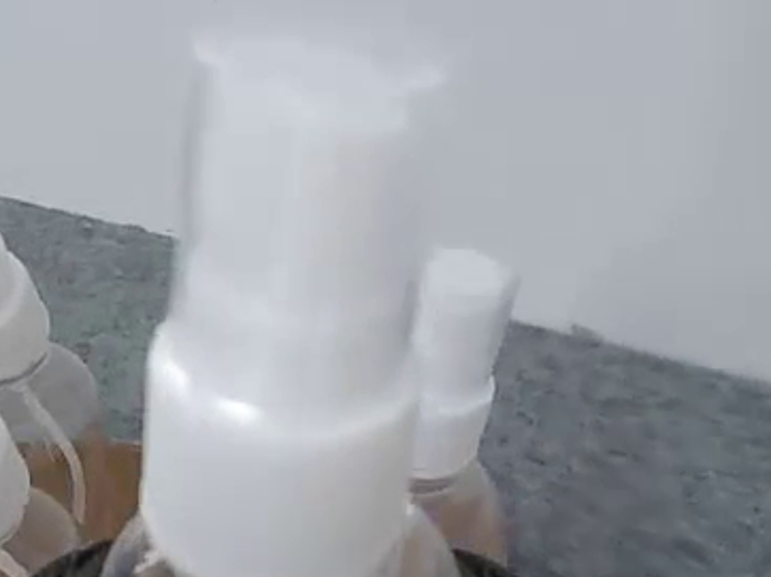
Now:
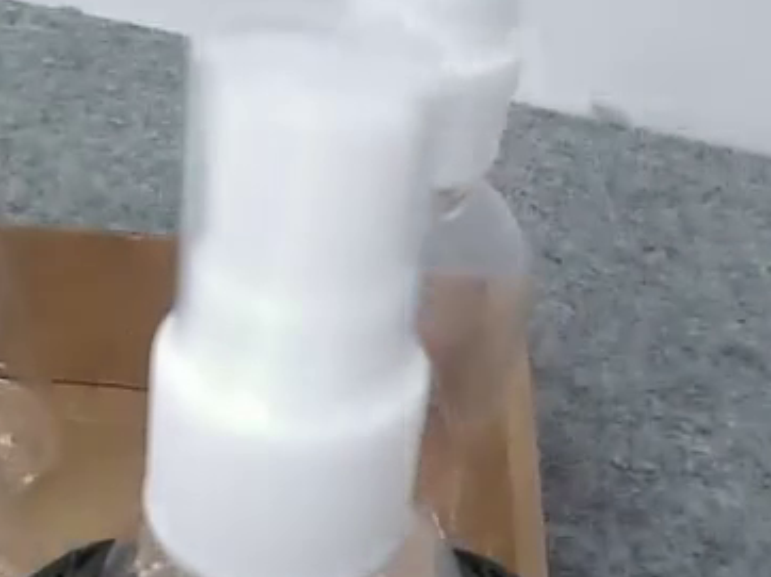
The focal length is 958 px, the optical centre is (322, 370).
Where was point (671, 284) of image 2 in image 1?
[633, 485]
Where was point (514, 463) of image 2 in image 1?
out of view
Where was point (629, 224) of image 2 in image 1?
[599, 429]
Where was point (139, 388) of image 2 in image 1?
hidden
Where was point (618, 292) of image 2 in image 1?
[589, 491]
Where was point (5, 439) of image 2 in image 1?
out of view
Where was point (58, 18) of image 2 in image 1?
[125, 235]
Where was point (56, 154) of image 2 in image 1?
[124, 358]
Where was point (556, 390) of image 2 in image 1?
out of view
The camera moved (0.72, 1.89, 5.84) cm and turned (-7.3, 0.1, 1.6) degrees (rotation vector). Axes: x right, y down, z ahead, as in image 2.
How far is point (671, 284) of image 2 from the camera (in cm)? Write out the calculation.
In image 1: (633, 485)
Lens distortion: small
With the camera's turn undone = (633, 485) rotated by (7.3, -0.1, -1.6) degrees = (630, 354)
Parallax in y = 354 - 284 = 70 px
Pixels from centre = 354 - 370 = -16 px
Depth = (focal length · move down - pixels from centre · move ahead) / parallax = (958 · 1.89 - (-16) · 5.84) / 70 = (1810.62 - (-93.44)) / 70 = 1904.06 / 70 = 27.2 cm
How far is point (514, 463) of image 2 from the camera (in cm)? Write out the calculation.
In image 1: out of view, so can't triangulate
Depth ≈ 16.7 cm
